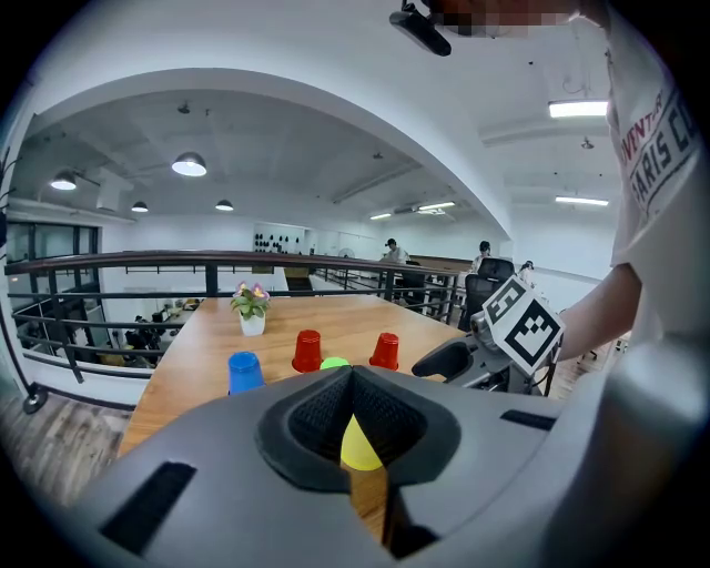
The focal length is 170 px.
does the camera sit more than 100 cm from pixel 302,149 Yep
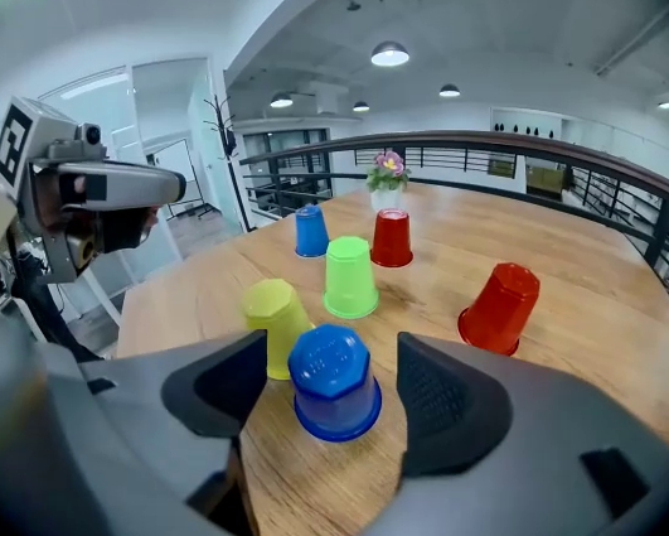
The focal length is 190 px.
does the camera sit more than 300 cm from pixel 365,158 Yep
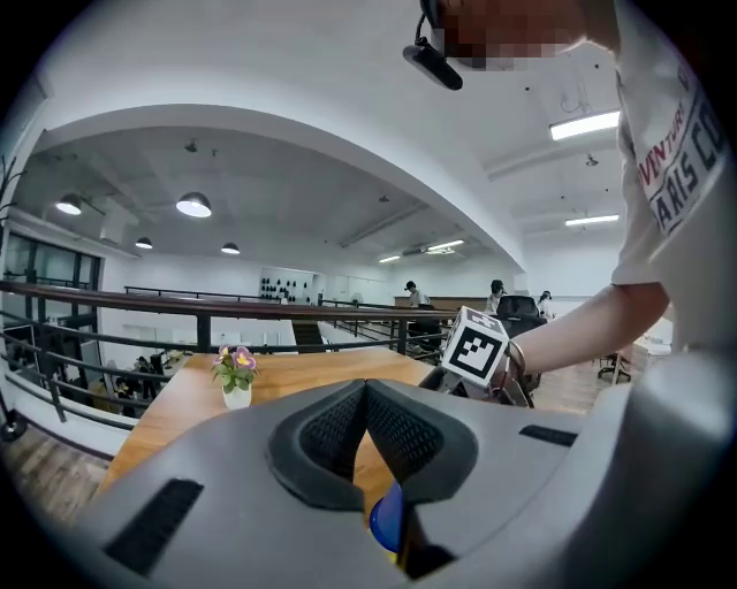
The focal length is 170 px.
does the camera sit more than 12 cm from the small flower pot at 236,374 Yep
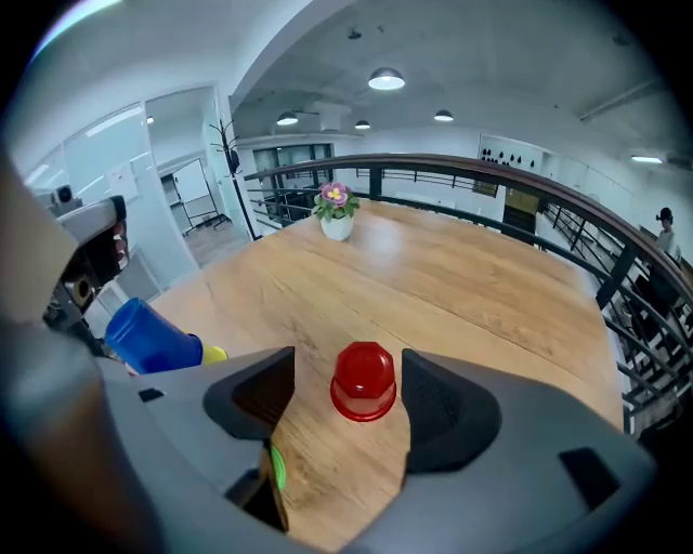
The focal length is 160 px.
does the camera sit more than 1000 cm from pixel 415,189 Nope
